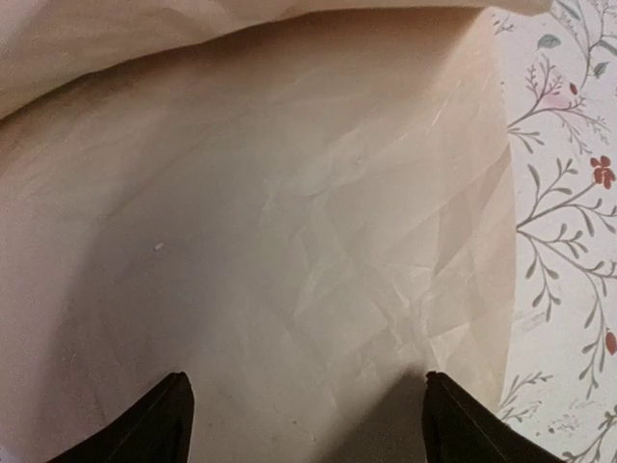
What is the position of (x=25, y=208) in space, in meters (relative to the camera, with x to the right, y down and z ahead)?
(-0.149, -0.010, 0.131)

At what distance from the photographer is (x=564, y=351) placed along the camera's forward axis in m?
0.091

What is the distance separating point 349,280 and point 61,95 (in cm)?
19.6

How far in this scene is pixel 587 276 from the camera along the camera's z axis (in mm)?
97

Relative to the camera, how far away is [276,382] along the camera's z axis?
0.100m

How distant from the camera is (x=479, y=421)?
61 millimetres

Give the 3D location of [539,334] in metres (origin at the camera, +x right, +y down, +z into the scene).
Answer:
(0.085, 0.039, 0.094)

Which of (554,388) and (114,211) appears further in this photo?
(114,211)

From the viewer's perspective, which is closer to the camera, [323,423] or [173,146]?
[323,423]

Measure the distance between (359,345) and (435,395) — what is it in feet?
0.097

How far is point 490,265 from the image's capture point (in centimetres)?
10.3

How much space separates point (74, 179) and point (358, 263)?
135mm

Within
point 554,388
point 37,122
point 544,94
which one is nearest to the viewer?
point 554,388

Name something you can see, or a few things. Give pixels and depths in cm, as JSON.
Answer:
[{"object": "paper", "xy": [290, 242], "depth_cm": 11.2}]

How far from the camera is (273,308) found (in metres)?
0.107

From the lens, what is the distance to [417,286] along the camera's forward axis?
0.342 ft

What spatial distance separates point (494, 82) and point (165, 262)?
161 millimetres

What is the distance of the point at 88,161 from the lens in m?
0.133
